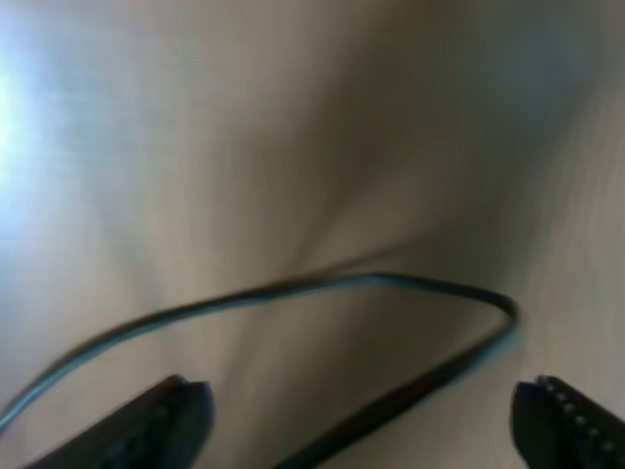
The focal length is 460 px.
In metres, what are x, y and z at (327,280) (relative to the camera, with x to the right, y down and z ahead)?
(0.007, 0.021, 0.206)

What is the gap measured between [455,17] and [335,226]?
0.320 feet

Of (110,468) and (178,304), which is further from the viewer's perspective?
(178,304)

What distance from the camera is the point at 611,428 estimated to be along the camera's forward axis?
0.066m

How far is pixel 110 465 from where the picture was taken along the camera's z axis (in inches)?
2.69

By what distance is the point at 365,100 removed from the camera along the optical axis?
0.596ft

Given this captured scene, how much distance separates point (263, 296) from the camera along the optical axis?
200 millimetres

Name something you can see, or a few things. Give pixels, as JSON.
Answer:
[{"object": "black cable", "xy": [374, 280]}]

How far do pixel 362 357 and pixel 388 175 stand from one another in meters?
0.093

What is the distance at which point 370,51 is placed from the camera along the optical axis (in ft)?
0.575

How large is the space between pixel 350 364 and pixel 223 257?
0.087 meters

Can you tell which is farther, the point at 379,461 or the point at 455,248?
the point at 379,461

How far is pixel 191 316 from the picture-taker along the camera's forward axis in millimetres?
193

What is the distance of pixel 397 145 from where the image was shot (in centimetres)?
19.3

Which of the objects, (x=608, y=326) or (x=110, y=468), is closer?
(x=110, y=468)

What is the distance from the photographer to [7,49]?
0.473 feet

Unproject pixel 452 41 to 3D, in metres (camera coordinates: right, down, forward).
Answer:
(0.057, -0.079, 0.184)

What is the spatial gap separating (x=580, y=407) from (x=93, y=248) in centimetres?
15.9
